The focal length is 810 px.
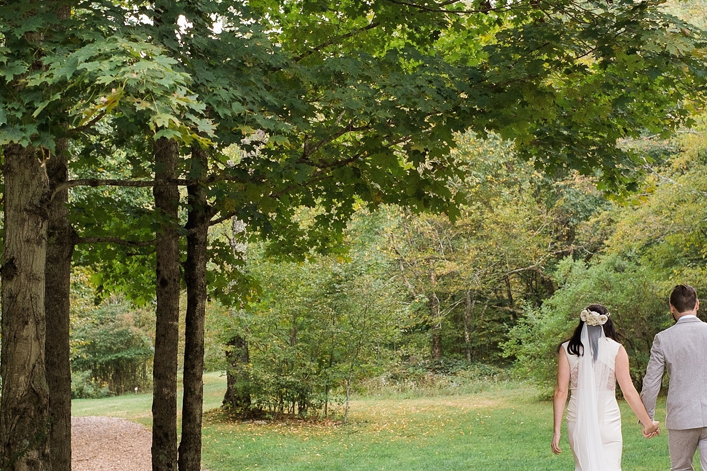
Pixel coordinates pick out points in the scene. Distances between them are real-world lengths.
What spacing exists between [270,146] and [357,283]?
1542 cm

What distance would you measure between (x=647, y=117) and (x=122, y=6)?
16.7 ft

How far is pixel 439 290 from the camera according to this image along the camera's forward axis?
117ft

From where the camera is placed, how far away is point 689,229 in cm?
1969

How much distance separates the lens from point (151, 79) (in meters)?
3.90

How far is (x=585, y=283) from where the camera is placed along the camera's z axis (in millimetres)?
23583

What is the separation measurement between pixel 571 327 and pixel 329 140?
18536 millimetres

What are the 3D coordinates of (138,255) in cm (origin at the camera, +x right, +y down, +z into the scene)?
(-259, 25, 970)

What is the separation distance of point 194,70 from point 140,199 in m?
11.7

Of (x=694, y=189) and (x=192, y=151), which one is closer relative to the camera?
(x=192, y=151)

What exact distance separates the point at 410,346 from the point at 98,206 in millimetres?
19855

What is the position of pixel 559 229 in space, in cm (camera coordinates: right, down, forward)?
(903, -24, 3594)

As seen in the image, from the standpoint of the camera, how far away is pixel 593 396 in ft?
19.7

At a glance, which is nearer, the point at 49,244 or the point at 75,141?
the point at 49,244

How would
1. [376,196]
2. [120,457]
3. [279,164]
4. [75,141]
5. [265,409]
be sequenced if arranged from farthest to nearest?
[265,409] → [120,457] → [75,141] → [376,196] → [279,164]

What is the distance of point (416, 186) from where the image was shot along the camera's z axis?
7.30 meters

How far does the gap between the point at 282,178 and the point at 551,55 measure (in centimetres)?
224

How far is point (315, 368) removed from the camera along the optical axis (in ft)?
69.1

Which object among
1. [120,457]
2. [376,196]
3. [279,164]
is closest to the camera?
[279,164]

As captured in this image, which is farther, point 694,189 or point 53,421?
point 694,189

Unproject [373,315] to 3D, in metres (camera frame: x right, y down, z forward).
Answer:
(0.53, 2.13, 21.60)

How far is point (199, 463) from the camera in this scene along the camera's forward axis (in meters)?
8.73

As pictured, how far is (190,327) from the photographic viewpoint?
8.63 meters
